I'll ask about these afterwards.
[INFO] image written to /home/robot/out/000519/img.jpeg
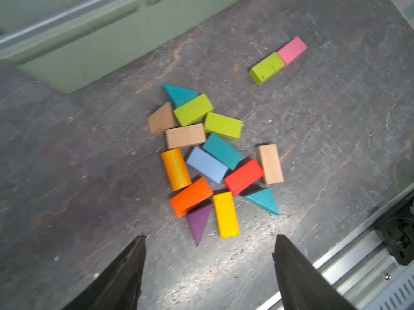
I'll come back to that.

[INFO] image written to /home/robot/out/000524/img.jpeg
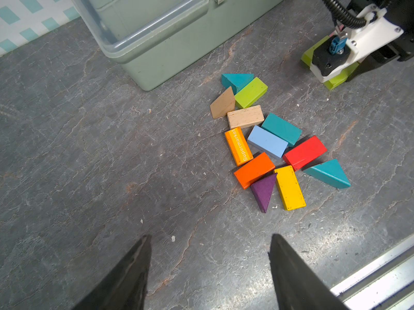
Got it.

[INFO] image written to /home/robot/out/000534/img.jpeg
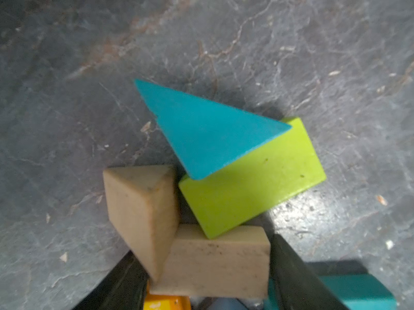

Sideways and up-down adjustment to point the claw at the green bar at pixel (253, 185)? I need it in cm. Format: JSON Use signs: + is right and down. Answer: {"right_cm": 2.0, "down_cm": -4.1}
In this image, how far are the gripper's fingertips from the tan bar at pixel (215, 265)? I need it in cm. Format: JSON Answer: {"value_cm": 1.3}
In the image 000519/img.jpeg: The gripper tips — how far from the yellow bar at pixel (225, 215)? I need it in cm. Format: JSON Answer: {"value_cm": 16.7}
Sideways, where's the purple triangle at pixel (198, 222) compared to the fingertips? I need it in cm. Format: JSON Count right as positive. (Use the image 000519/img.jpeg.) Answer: {"right_cm": -1.3}
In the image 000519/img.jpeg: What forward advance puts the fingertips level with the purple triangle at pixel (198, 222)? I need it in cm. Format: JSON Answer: {"value_cm": 10.8}
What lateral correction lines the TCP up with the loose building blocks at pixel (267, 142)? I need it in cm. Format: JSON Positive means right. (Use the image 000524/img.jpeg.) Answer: {"right_cm": 9.7}
